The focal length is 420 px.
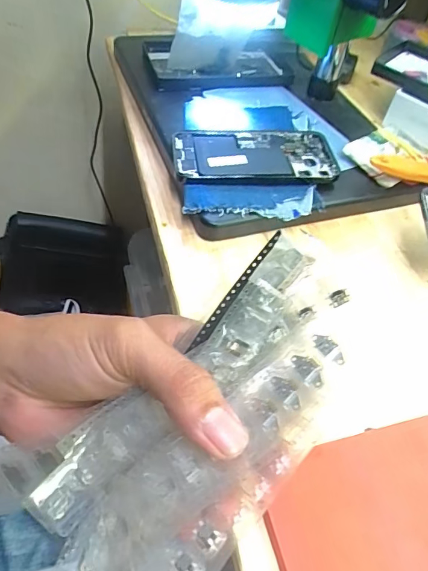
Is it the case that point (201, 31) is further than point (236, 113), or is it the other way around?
point (236, 113)

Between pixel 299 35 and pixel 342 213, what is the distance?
235 mm

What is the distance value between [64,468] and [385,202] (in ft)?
1.22

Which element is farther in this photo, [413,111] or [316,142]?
[413,111]

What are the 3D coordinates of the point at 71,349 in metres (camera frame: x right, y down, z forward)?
(-0.058, 0.026, 0.170)

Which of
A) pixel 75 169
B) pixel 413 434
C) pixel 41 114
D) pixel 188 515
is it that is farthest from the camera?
pixel 75 169

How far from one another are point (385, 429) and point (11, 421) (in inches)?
8.81

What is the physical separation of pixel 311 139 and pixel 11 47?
0.50 m

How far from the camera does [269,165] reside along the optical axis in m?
0.39

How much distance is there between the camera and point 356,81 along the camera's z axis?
0.55 meters

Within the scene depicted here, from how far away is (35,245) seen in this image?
932 millimetres

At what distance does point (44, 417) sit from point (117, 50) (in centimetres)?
52.1

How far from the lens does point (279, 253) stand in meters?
0.19

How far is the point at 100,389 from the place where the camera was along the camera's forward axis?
174 millimetres

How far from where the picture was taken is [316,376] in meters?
0.16

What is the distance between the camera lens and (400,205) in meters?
0.42

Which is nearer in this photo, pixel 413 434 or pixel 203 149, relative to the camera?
pixel 413 434

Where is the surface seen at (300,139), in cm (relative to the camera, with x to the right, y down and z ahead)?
(8.7, -14.7, 41.9)

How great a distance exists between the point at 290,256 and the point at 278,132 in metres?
0.27

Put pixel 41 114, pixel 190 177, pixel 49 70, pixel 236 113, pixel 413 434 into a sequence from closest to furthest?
1. pixel 413 434
2. pixel 190 177
3. pixel 236 113
4. pixel 49 70
5. pixel 41 114

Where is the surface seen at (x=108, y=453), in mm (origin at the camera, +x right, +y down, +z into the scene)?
(-45, 71, 176)

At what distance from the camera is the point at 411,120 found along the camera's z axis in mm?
474

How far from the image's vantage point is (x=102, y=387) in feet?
0.57
